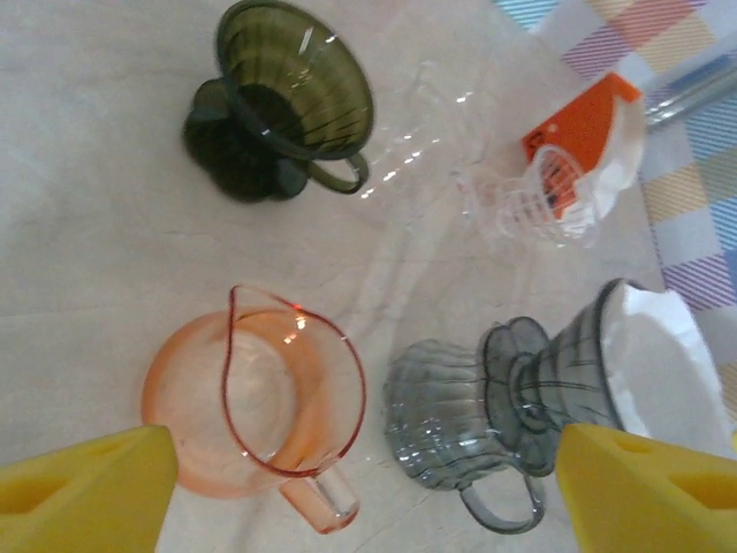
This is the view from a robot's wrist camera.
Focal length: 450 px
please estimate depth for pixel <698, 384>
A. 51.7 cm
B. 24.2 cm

B

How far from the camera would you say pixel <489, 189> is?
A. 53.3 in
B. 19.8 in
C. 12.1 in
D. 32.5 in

B

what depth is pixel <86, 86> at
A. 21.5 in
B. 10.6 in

B

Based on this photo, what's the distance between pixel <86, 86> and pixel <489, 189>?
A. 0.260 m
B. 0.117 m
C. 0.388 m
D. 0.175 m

C

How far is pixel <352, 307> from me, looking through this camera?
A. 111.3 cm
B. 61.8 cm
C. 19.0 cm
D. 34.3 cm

D

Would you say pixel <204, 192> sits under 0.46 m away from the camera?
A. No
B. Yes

B

